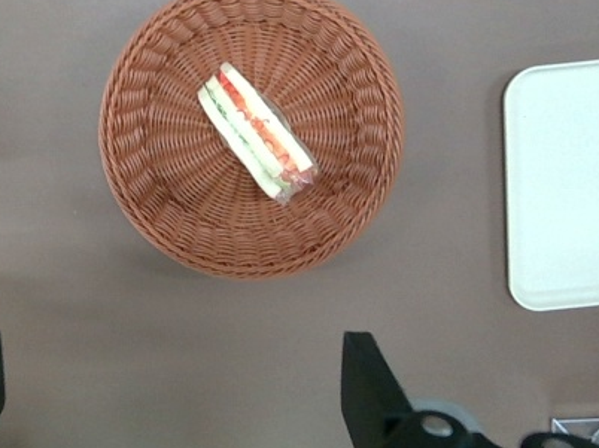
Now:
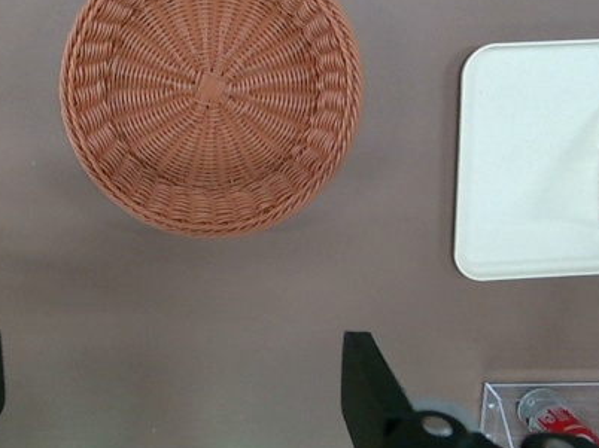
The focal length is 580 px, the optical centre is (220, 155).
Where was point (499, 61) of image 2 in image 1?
[542, 84]
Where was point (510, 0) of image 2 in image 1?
[548, 22]
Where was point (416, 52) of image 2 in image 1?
[455, 80]
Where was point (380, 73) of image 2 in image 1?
[419, 103]
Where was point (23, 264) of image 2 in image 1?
[68, 313]
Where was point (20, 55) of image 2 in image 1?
[58, 107]
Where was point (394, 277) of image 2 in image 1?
[447, 311]
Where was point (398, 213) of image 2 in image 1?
[447, 245]
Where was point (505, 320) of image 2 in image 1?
[569, 352]
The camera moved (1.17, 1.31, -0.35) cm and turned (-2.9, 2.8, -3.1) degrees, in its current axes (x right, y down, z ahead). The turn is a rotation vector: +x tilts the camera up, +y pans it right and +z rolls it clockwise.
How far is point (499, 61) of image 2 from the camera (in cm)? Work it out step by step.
In image 1: (542, 84)
Lens distortion: small
Without the rotation = (542, 84) rotated by (2.9, -2.8, 3.1) degrees = (512, 73)
Disparity in x = 512 - 499 = 13 px
Pixels from centre = 512 - 220 = 292 px
Depth = (focal length * move right - pixels from centre * move ahead) / disparity = (580 * 1.17 - 292 * (-0.35)) / 13 = (678.6 - (-102.2)) / 13 = 780.8 / 13 = 60.1 cm
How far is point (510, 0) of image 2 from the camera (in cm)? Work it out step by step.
In image 1: (548, 22)
Lens distortion: small
Without the rotation = (548, 22) rotated by (2.9, -2.8, 3.1) degrees = (523, 12)
Disparity in x = 523 - 510 = 13 px
Pixels from centre = 523 - 220 = 303 px
Depth = (focal length * move right - pixels from centre * move ahead) / disparity = (580 * 1.17 - 303 * (-0.35)) / 13 = (678.6 - (-106.05)) / 13 = 784.65 / 13 = 60.4 cm
